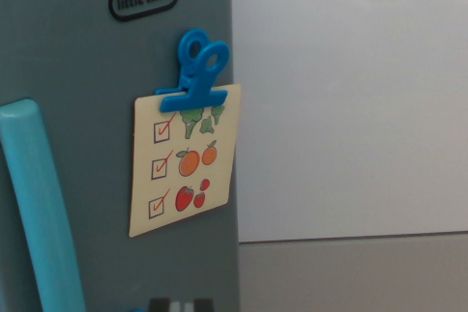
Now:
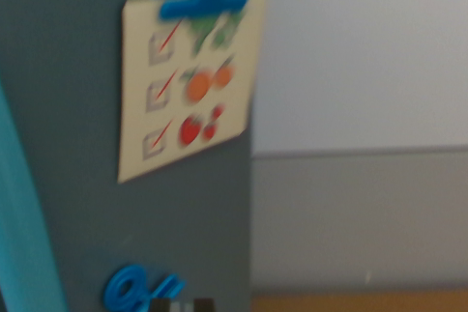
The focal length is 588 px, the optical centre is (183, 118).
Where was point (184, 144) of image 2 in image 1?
[180, 209]
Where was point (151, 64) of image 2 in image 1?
[154, 144]
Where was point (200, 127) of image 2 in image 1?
[192, 195]
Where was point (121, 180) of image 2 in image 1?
[131, 235]
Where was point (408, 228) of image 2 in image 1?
[391, 310]
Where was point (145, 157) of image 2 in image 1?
[150, 217]
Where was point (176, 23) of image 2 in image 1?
[172, 114]
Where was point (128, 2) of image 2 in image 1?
[138, 98]
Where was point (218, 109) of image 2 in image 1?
[205, 182]
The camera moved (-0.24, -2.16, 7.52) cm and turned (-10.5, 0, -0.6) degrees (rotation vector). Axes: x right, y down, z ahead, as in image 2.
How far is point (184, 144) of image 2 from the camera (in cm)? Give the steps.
Same point in image 1: (180, 209)
Lens distortion: small
Without the rotation = (180, 209) rotated by (10.5, 0, 0.6) degrees = (180, 100)
Parallax in y = 100 - 144 = -44 px
Pixels from centre = 100 - 118 = -18 px
Depth = (focal length * move down - pixels from centre * move ahead) / parallax = (588 * (-2.16) - (-18) * 7.52) / (-44) = (-1270.08 - (-135.36)) / (-44) = -1134.72 / (-44) = 25.8 cm
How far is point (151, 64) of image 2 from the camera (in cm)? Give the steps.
Same point in image 1: (154, 144)
Lens distortion: small
Without the rotation = (154, 144) rotated by (10.5, 0, 0.6) degrees = (154, 35)
Parallax in y = 35 - 64 = -29 px
Pixels from centre = 35 - 118 = -83 px
Depth = (focal length * move down - pixels from centre * move ahead) / parallax = (588 * (-2.16) - (-83) * 7.52) / (-29) = (-1270.08 - (-624.16)) / (-29) = -645.92 / (-29) = 22.3 cm
